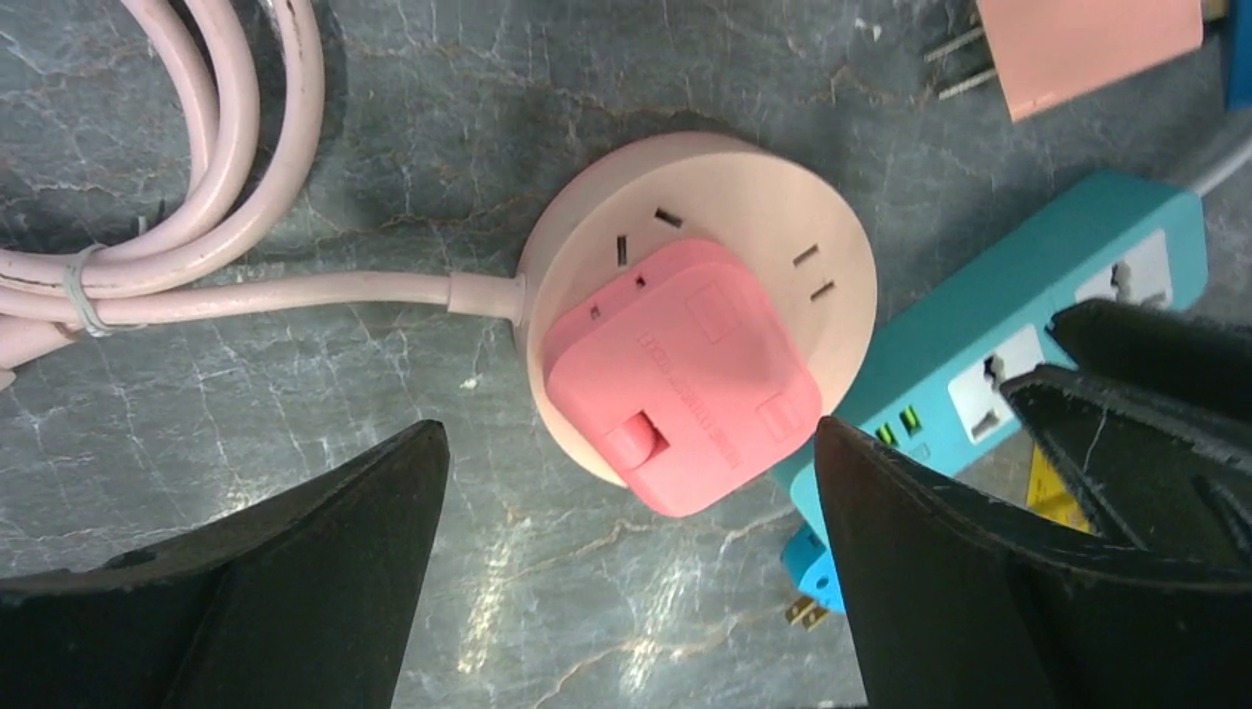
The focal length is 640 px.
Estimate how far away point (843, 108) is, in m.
0.183
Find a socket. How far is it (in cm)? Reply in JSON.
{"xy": [688, 185], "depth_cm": 15.0}
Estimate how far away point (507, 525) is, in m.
0.217
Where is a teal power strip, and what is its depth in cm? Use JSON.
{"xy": [1111, 244], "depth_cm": 19.5}
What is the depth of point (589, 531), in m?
0.229
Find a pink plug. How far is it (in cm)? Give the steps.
Pixel: (679, 383)
Opposite edges: (590, 444), (777, 314)
Span in the image = √((777 - 590)² + (444 - 314)²) = 228 px
Physical span ≈ 5.5 cm
Distance = focal length · physical span / span in the image = 640 · 5.5 / 228 = 15.4 cm
